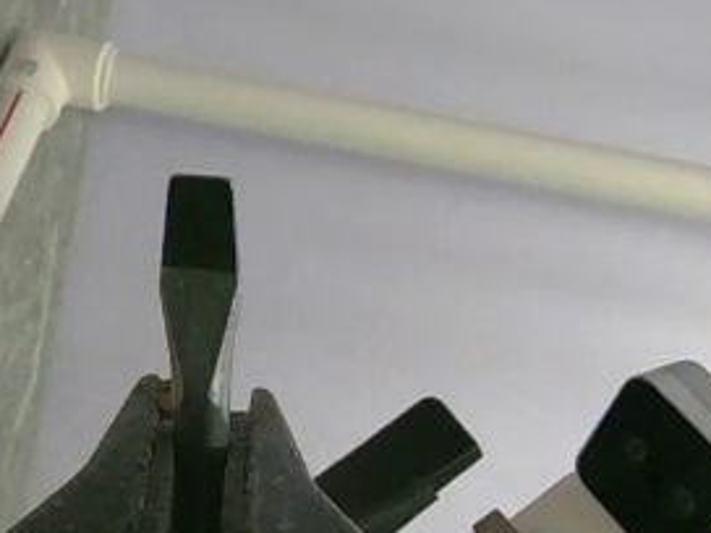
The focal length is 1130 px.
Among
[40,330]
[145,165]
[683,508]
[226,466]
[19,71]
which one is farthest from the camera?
[145,165]

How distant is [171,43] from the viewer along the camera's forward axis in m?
0.766

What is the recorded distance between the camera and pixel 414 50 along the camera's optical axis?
0.768m

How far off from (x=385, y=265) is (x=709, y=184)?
10.71 inches

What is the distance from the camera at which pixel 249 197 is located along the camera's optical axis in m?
0.766

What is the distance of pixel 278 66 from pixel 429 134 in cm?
25.7

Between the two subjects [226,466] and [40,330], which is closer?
[226,466]

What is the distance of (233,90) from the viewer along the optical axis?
1.751 feet

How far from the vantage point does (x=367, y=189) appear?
76.7 centimetres

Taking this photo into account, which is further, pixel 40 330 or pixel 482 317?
pixel 482 317

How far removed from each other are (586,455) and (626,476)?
12mm

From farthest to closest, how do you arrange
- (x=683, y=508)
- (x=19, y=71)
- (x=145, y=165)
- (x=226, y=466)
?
(x=145, y=165) → (x=19, y=71) → (x=683, y=508) → (x=226, y=466)

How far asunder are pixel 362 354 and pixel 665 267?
0.210 metres

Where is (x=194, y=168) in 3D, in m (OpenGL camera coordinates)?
(-0.111, 0.067, -0.767)

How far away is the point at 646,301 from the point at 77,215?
1.276ft

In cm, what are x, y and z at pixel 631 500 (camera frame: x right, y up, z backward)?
(7.1, -6.1, -29.9)

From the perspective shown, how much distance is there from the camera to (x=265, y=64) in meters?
0.766

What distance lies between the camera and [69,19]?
624 mm

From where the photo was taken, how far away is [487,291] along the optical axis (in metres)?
0.768

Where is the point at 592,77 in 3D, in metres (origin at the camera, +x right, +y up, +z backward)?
(0.156, 0.127, -0.769)

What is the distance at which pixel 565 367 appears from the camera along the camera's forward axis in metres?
0.769

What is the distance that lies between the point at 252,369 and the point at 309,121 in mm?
273

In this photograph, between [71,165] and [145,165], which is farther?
[145,165]
